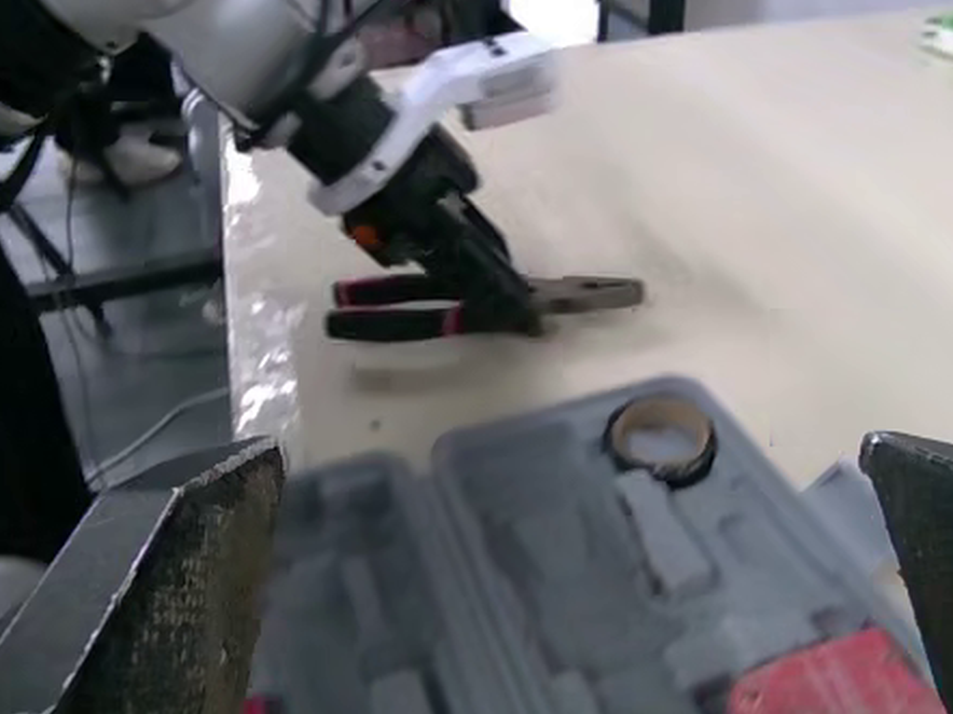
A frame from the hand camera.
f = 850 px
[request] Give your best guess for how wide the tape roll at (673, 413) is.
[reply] That'd be about 44 millimetres.
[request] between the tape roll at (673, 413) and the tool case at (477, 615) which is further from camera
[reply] The tape roll, by depth.
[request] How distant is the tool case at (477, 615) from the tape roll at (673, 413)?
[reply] Just about 125 millimetres.
